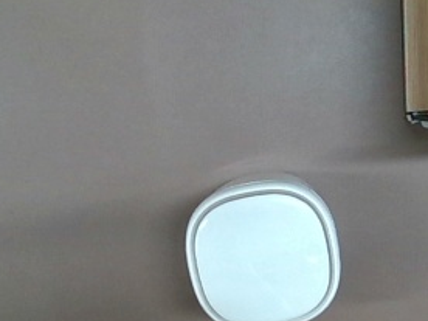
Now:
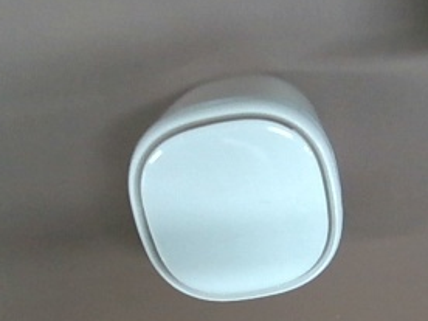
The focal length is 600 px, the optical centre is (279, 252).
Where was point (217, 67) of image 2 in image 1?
[248, 168]
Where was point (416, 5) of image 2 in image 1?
[394, 126]
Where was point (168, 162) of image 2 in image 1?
[213, 225]
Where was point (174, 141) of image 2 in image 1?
[217, 211]
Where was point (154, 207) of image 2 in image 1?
[203, 257]
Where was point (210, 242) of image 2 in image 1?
[242, 284]
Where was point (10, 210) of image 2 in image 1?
[81, 274]
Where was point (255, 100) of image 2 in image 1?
[277, 182]
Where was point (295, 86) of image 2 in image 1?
[306, 182]
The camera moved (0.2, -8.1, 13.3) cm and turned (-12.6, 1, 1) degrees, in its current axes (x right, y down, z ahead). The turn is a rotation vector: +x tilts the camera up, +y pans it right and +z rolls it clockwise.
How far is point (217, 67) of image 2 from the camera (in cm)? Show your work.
In image 1: (248, 168)
Lens distortion: small
With the camera's turn undone = (248, 168) rotated by (12.6, -1, -1) degrees = (233, 27)
Disparity in y = 27 − 67 = -40 px
Pixels from centre = 27 − 252 = -225 px
Depth = (focal length × move down − pixels from centre × move ahead) / disparity = (600 × (-8.1) − (-225) × 13.3) / (-40) = (-4860 − (-2992.5)) / (-40) = -1867.5 / (-40) = 46.7 cm
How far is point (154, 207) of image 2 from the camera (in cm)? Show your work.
In image 1: (203, 257)
Lens distortion: small
With the camera's turn undone = (203, 257) rotated by (12.6, -1, -1) degrees = (189, 124)
Disparity in y = 124 − 207 = -83 px
Pixels from centre = 124 − 252 = -128 px
Depth = (focal length × move down − pixels from centre × move ahead) / disparity = (600 × (-8.1) − (-128) × 13.3) / (-83) = (-4860 − (-1702.4)) / (-83) = -3157.6 / (-83) = 38.0 cm
